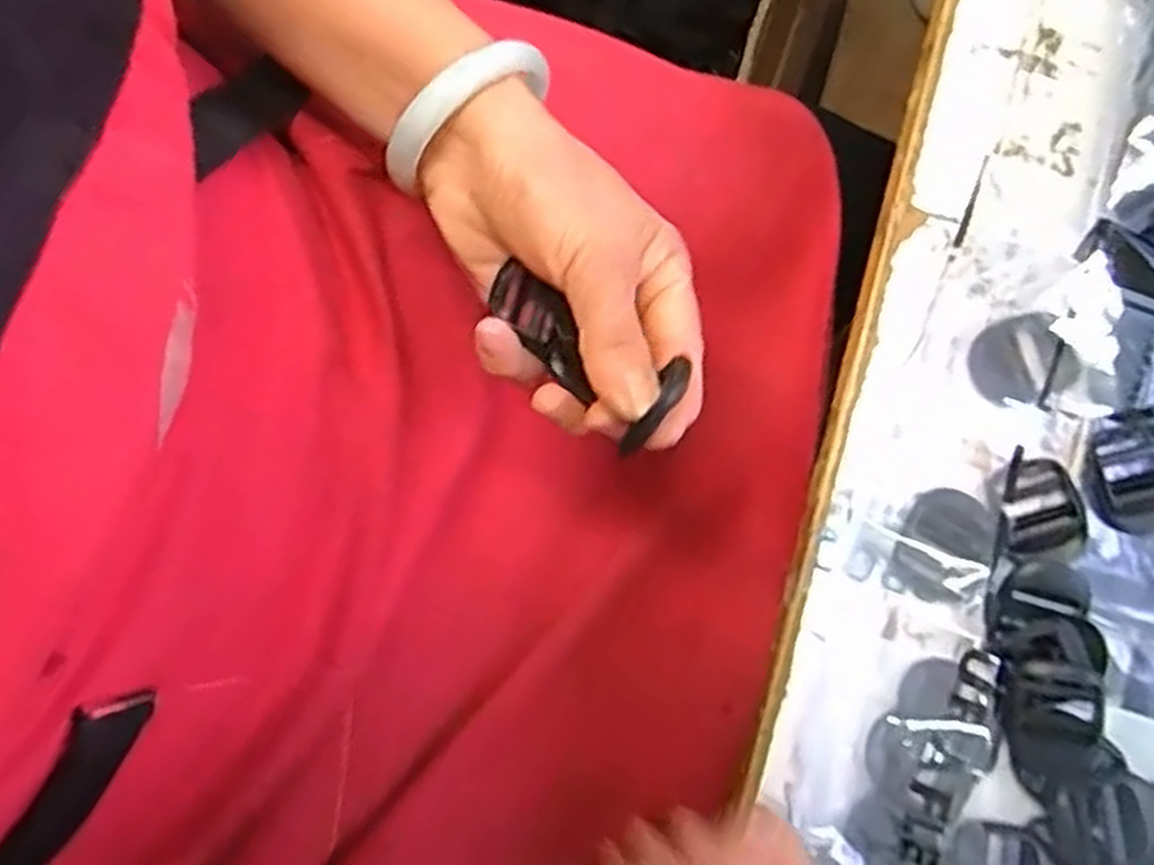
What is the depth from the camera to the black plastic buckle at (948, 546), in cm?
34.3
